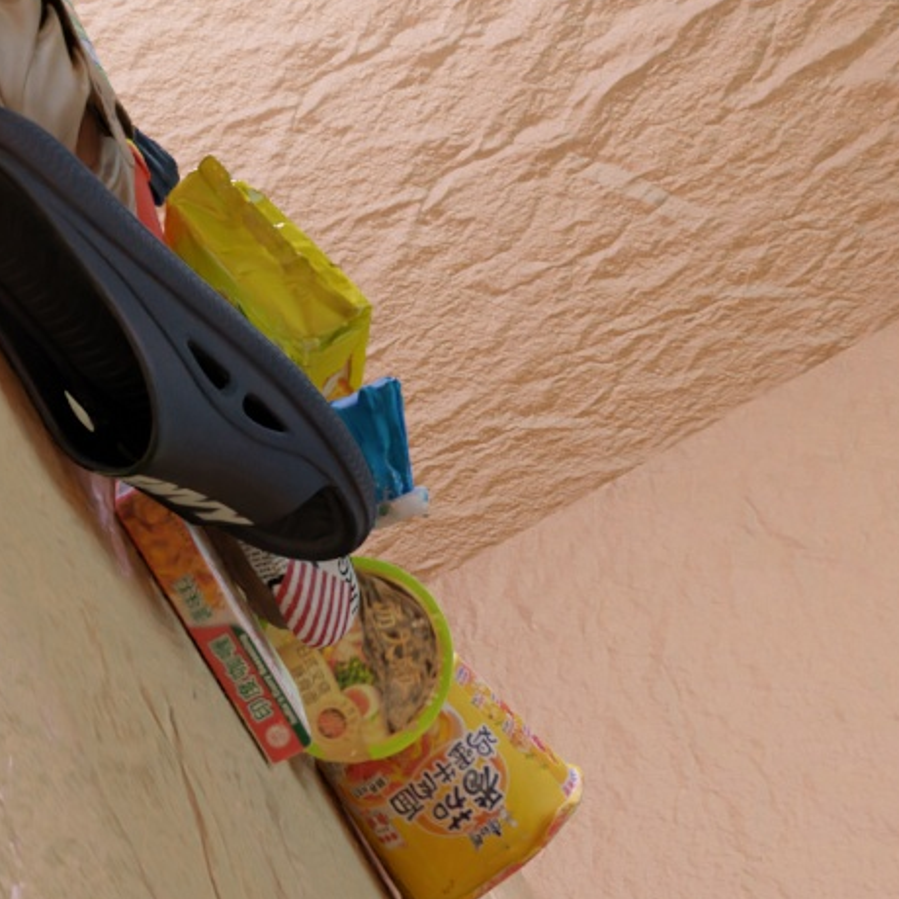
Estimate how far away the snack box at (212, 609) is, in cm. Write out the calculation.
Opposite edges: (134, 491), (298, 756)
Physical size: about 15.7 cm
Apparent size = sqrt((298 - 134)^2 + (756 - 491)^2) = 312 px
Focal length: about 1790 px
Distance from the camera = focal length * physical size / apparent size = 1790 * 15.7 / 312 = 90.1 cm
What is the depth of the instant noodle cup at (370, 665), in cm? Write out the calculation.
Opposite edges: (354, 557), (418, 739)
Physical size: about 11.1 cm
Apparent size = sqrt((418 - 354)^2 + (739 - 557)^2) = 193 px
Distance from the camera = focal length * physical size / apparent size = 1790 * 11.1 / 193 = 102.9 cm
